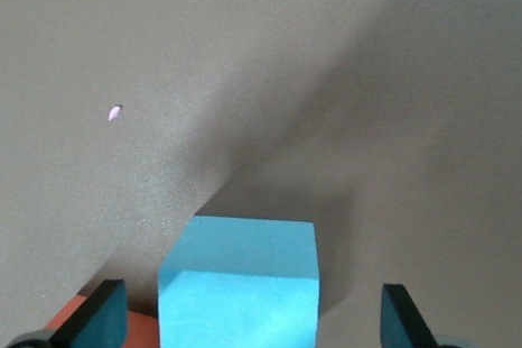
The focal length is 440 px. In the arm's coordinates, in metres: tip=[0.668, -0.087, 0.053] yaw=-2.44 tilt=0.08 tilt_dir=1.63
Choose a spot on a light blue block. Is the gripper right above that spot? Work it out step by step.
Light blue block: pixel (241, 310)
Going straight down, the gripper lands at: (254, 306)
Gap right in the image ≈ -0.005 m
Gap up in the image ≈ -0.001 m
Image right, in the arm's axes = (cos(yaw), sin(yaw)) = (cos(-2.44), sin(-2.44)) = (-0.764, -0.645)
Image up, in the arm's axes = (-sin(yaw), cos(yaw)) = (0.645, -0.764)
Move = gap right · image right + gap up · image up = -0.005 · (-0.764, -0.645) + (-0.001) · (0.645, -0.764) = (0.003, 0.004) m
Goal = tip + move = (0.668, -0.087) + (0.003, 0.004) = (0.671, -0.083) m
Length of the move = √(0.003² + 0.004²) = 0.005 m
Lined up (within 0.02 m)? 0.005 < 0.02, so yes
